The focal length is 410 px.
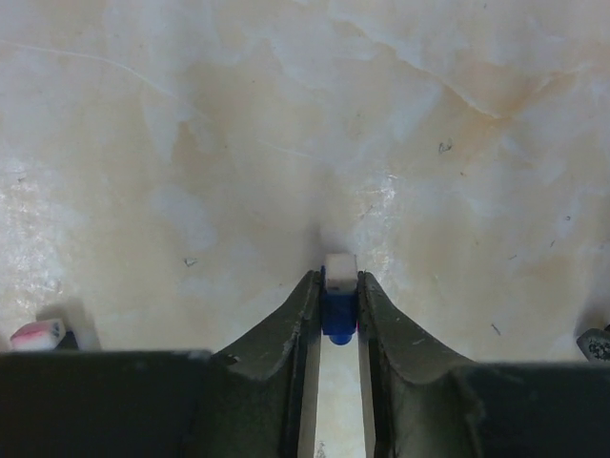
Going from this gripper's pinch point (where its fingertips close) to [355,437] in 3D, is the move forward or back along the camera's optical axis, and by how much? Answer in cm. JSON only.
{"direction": "forward", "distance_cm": 2.4}

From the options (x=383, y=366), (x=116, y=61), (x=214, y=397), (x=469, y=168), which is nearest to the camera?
(x=214, y=397)

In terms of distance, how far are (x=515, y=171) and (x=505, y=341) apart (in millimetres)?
74

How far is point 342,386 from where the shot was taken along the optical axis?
0.166 metres

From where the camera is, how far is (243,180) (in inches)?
5.60

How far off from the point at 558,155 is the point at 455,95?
0.052 m

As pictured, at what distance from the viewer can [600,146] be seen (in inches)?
6.26

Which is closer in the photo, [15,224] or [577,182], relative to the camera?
[15,224]

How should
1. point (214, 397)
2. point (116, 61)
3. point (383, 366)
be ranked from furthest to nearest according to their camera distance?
point (116, 61) → point (383, 366) → point (214, 397)

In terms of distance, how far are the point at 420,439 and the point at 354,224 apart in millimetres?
106

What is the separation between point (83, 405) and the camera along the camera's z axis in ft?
0.108

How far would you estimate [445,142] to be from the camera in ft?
0.490

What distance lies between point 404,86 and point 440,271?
7.3 cm

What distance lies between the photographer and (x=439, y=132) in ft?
0.486

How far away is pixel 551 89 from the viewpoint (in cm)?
15.0

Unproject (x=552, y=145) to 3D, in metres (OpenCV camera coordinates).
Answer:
(0.099, -0.033, 0.156)

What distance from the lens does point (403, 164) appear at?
14.9 centimetres

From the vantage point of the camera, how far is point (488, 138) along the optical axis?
151mm

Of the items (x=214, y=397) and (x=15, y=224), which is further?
(x=15, y=224)

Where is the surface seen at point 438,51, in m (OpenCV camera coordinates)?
(0.048, -0.063, 0.142)

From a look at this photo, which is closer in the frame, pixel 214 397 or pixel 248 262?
pixel 214 397

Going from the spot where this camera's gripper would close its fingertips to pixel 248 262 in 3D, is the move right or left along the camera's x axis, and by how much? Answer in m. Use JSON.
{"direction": "left", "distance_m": 0.033}

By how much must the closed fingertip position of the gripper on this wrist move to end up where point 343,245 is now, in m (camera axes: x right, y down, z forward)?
(0.002, -0.013, 0.004)

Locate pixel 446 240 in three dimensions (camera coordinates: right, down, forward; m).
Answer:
(0.056, 0.005, 0.158)

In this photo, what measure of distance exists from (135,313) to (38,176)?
0.053 meters

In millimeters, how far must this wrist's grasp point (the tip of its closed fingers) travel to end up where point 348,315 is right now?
17

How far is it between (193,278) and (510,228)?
125 mm
